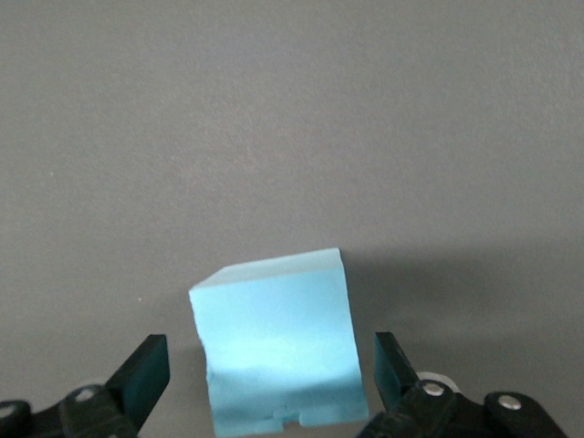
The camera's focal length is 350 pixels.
how much to nudge the hand left or right for the blue block
(Unit: mm)
Answer:
3 millimetres to the right
In the camera on the hand, the blue block is how much up or down from the gripper center line?
1) 27 millimetres down
2) 27 millimetres up
Answer:
2
